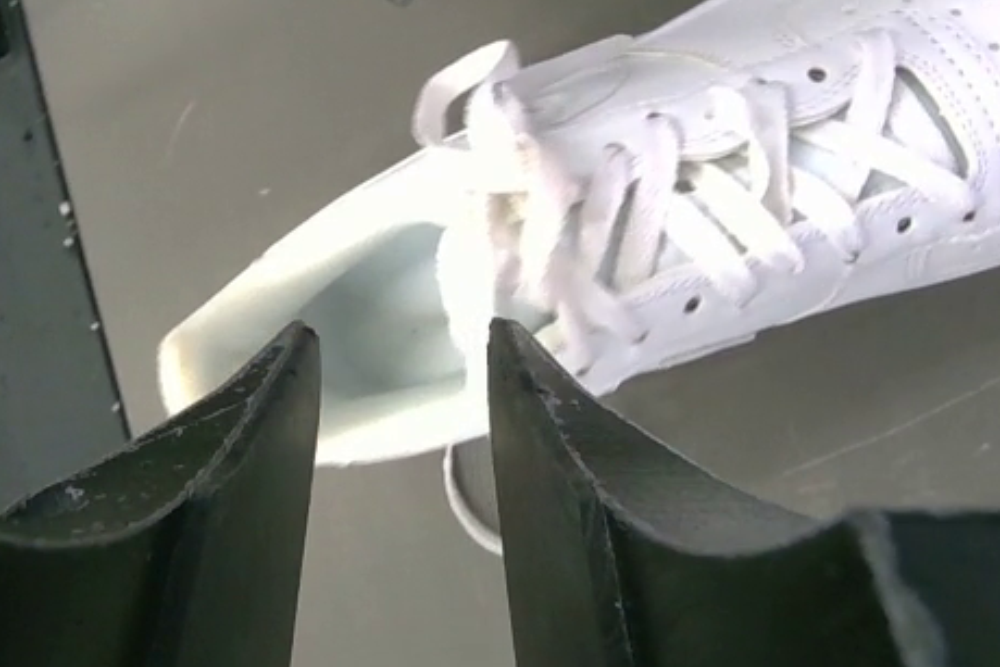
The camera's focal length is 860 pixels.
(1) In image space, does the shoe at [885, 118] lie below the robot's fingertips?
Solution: no
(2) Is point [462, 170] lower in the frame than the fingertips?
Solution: no
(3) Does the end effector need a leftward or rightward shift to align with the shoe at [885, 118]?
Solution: right
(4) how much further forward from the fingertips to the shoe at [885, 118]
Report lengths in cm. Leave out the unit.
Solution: 6.0
